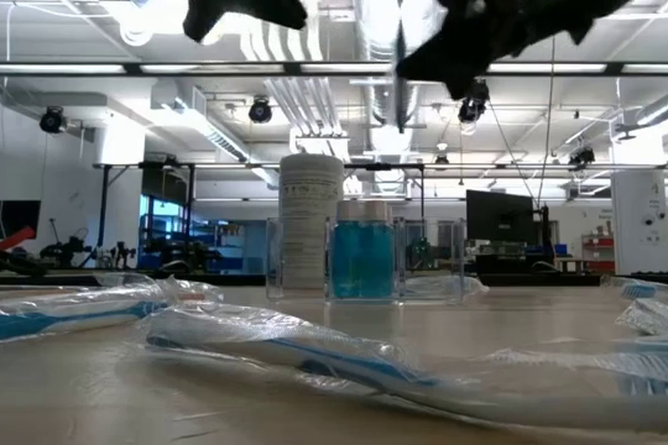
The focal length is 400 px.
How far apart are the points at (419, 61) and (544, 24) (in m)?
0.14
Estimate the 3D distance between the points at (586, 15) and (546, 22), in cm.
4.4
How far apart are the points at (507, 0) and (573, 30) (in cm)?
14.7
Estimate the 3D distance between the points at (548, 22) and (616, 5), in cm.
9.5
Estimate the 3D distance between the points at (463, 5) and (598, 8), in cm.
15.0
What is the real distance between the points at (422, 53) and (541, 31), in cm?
13.0
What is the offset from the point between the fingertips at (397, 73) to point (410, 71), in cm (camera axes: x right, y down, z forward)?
1.3, 0.0, -0.8
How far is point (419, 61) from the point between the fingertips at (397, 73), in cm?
2.7
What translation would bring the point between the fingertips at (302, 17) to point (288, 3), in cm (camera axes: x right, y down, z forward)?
-0.7, 0.0, -2.7
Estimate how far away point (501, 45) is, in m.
0.42
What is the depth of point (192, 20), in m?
0.30
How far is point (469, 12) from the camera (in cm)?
40.5
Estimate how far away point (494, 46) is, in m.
0.42
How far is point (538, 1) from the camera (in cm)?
41.7
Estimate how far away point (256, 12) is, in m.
0.38
